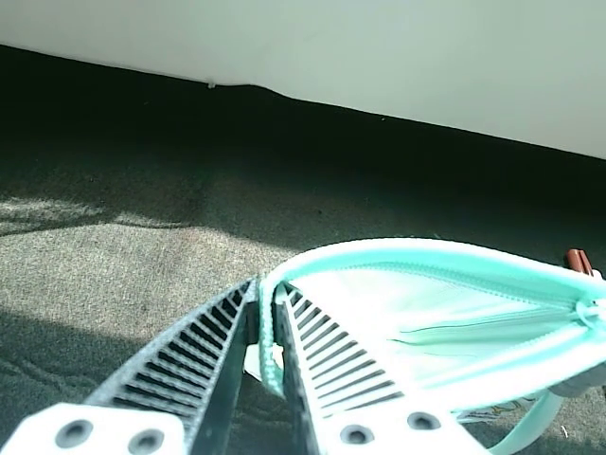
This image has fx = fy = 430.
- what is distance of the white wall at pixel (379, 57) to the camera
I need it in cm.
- ~35.1 cm
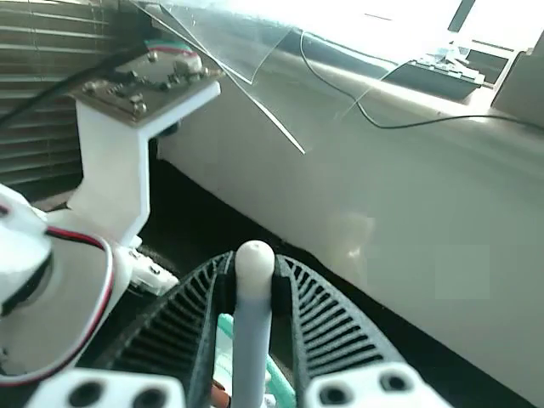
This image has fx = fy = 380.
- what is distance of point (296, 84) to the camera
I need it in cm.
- ~45.5 cm
